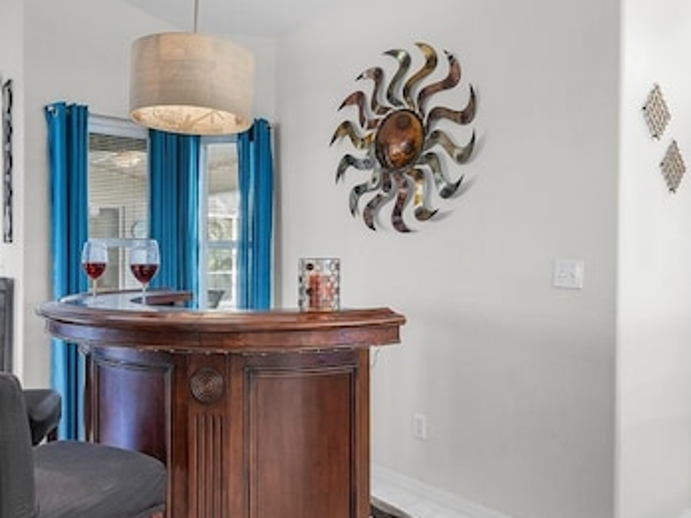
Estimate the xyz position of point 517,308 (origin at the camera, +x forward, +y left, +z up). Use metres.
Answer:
(2.98, -0.78, -0.23)

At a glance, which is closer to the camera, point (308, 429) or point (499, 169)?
point (308, 429)

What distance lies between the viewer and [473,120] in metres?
3.14

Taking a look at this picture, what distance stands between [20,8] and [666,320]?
12.3 ft

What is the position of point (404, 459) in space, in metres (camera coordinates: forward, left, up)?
(3.54, -0.31, -1.10)

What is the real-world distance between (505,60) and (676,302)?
4.47ft

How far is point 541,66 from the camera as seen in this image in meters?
2.89

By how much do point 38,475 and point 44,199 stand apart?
2.35 metres

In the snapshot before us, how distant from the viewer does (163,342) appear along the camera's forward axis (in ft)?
5.78

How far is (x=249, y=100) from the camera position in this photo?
245 cm

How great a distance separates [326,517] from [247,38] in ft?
11.1

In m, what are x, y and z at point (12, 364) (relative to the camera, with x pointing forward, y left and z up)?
(3.53, 1.91, -0.60)

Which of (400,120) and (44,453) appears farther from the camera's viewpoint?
(400,120)

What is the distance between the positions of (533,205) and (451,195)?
17.6 inches

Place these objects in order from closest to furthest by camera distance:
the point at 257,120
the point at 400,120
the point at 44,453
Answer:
the point at 44,453
the point at 400,120
the point at 257,120

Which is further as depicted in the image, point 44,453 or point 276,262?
point 276,262

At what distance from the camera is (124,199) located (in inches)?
155

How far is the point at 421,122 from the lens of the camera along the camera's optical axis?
11.1ft

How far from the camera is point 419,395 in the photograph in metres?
3.45

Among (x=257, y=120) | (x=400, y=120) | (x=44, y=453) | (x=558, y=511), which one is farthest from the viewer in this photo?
(x=257, y=120)

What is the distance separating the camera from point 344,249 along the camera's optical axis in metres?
3.90

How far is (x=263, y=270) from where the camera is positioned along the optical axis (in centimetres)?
426

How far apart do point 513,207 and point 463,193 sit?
0.95 feet
